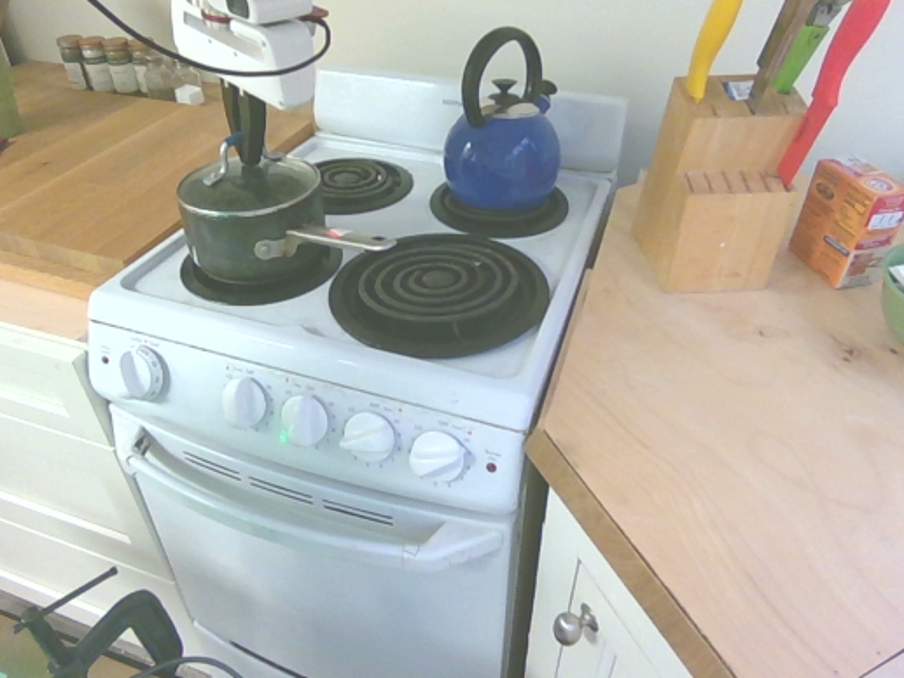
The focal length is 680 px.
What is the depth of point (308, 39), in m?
0.611
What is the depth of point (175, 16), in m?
0.696
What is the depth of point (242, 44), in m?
0.635
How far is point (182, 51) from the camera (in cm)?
71.5
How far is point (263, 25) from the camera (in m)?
0.590
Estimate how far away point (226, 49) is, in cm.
65.3
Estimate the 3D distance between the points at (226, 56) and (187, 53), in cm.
7.7
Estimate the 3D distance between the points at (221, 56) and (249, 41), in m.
0.055
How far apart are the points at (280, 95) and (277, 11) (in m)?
0.072
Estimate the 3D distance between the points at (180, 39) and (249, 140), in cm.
12.6
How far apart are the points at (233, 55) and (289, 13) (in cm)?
8.9
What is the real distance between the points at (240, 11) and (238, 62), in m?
0.069
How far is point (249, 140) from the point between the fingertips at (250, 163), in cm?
3.8
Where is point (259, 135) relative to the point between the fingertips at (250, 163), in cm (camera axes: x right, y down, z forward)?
1.6, -2.5, -2.6
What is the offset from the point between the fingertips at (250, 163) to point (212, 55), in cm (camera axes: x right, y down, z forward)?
-1.9, -9.6, -6.9
